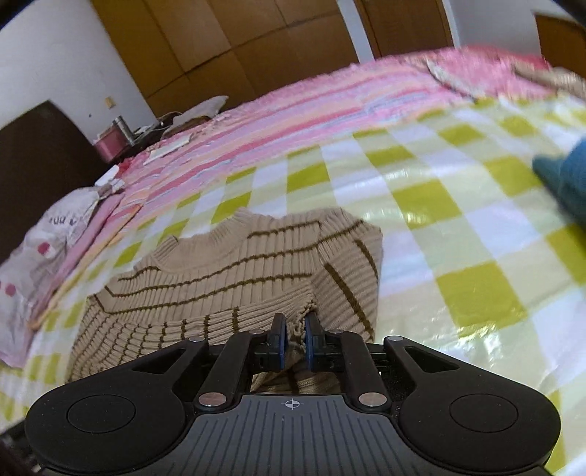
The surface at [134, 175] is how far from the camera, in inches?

35.2 inches

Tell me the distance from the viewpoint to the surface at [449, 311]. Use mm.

162 millimetres

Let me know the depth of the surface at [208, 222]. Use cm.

36.9 centimetres

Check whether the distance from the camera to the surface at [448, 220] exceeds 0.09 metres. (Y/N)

Y

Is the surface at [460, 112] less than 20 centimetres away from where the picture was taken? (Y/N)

N

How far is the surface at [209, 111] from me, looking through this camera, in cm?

118.1 centimetres

